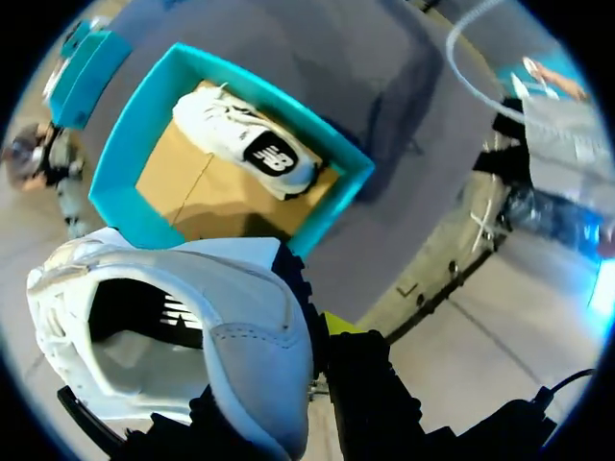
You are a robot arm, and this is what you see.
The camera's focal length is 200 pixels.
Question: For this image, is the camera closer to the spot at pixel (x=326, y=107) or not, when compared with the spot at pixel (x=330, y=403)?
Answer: Yes

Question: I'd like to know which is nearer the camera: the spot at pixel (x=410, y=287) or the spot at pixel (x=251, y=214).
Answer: spot at pixel (x=251, y=214)

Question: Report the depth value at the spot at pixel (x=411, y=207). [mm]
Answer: 376

